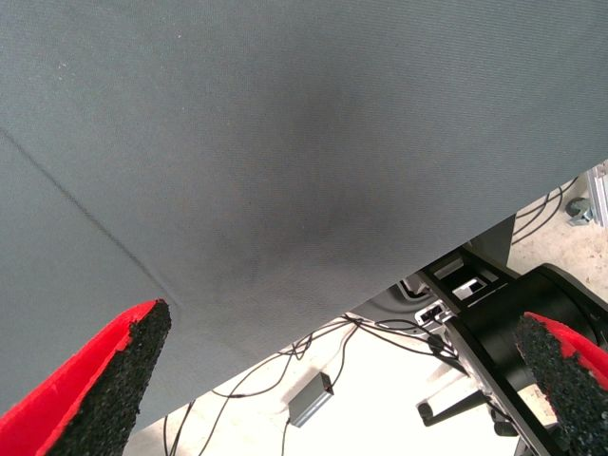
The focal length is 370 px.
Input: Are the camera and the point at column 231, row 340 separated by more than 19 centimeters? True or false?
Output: true
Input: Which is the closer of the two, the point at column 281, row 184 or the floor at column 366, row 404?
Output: The nearer one is the point at column 281, row 184.
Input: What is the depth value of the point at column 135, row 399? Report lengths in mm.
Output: Maybe 77 millimeters.
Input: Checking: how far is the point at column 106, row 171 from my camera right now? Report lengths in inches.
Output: 7.1 inches.
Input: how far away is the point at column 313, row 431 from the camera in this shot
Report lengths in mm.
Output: Maybe 1532 millimeters.
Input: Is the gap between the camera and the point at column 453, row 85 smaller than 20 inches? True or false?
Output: true
